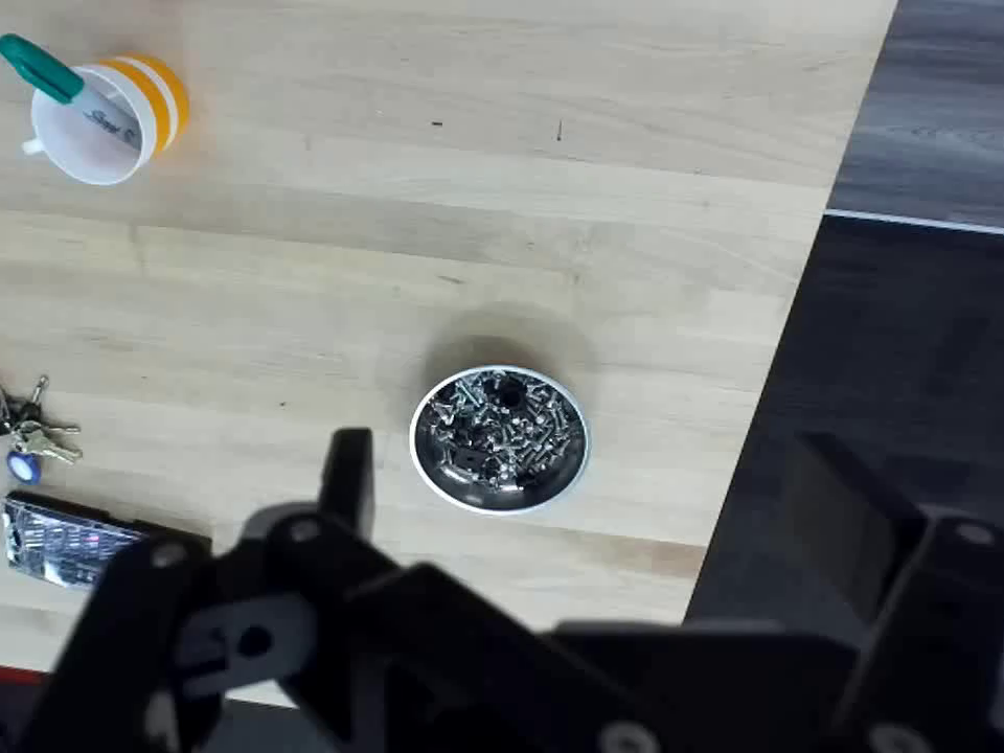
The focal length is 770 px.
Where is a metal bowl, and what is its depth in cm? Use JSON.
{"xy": [501, 448], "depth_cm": 64.9}
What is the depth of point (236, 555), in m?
0.116
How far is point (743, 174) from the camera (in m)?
0.542
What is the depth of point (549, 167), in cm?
55.2
